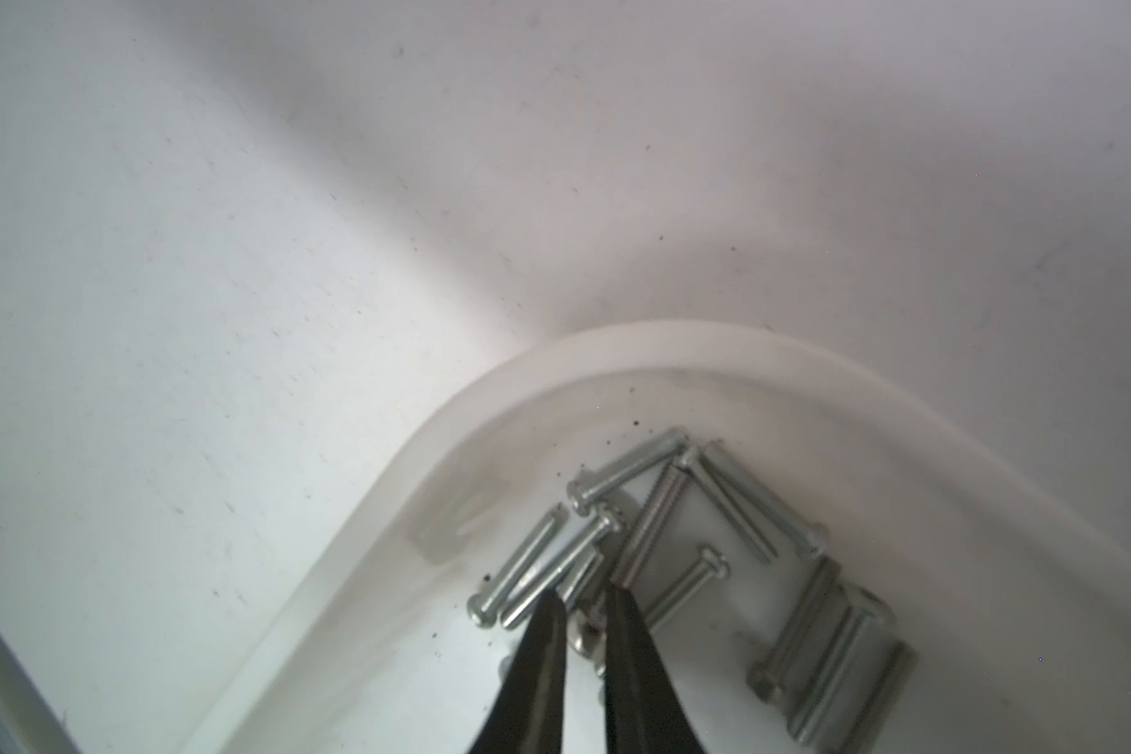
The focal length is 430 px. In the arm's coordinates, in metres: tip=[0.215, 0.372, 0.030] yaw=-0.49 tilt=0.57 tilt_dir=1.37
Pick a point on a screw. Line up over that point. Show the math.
Screw: pixel (486, 603)
Going straight down, the gripper lands at: (586, 582)
Offset right in the image ≈ -0.028 m
Offset up in the image ≈ -0.008 m
Image right, in the arm's axes = (cos(yaw), sin(yaw)) = (cos(-0.49), sin(-0.49)) = (0.882, -0.471)
Image up, in the arm's axes = (-sin(yaw), cos(yaw)) = (0.471, 0.882)
Move = offset right × image right + offset up × image up = -0.028 × (0.882, -0.471) + (-0.008) × (0.471, 0.882) = (-0.028, 0.006) m
New position = tip + move = (0.215, 0.372) + (-0.028, 0.006) = (0.187, 0.378) m
Length of the move = √((-0.028)² + 0.006²) = 0.029 m
Already lined up (within 0.02 m)? 0.029 ≥ 0.02, so no
